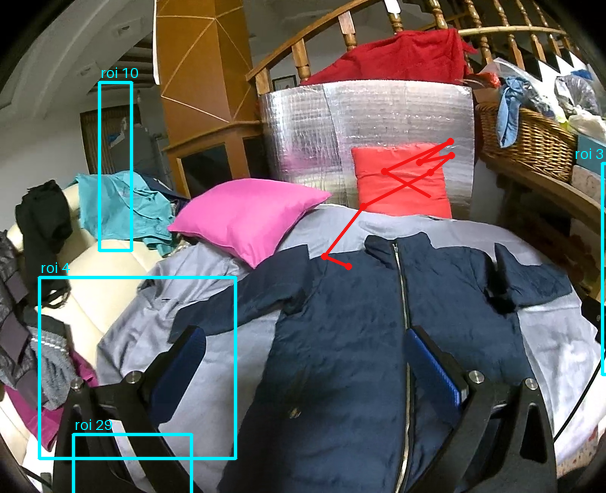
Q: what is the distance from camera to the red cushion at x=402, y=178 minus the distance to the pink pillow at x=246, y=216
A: approximately 24.6 cm
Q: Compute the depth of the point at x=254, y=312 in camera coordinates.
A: approximately 42.6 cm
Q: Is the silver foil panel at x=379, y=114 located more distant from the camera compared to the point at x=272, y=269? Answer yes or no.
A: yes
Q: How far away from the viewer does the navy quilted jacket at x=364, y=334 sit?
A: approximately 37.6 cm
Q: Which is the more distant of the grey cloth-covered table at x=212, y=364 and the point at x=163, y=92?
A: the point at x=163, y=92
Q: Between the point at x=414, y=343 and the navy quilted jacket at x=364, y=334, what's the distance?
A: approximately 29.8 cm
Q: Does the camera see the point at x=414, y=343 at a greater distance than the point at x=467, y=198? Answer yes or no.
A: no
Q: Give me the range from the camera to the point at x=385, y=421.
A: approximately 23.2 cm
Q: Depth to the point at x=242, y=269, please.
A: approximately 66.9 cm
